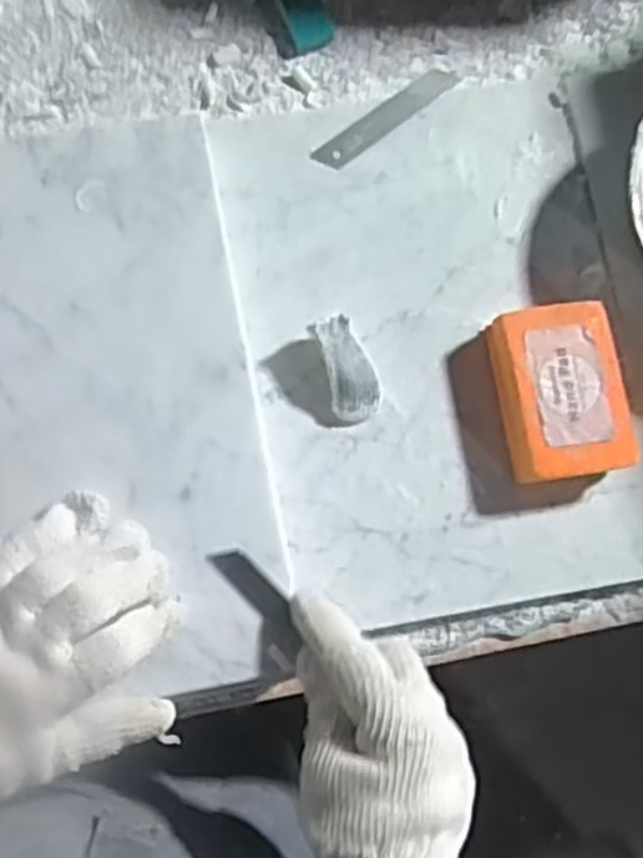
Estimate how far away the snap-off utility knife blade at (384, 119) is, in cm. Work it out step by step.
Edges: (320, 164), (449, 72)
True size ≈ 9.6 cm
Apparent size = √((449 - 320)² + (164 - 72)²) = 158 px
Focal length ≈ 850 px
Depth = focal length × true size / apparent size = 850 × 9.6 / 158 = 51.6 cm
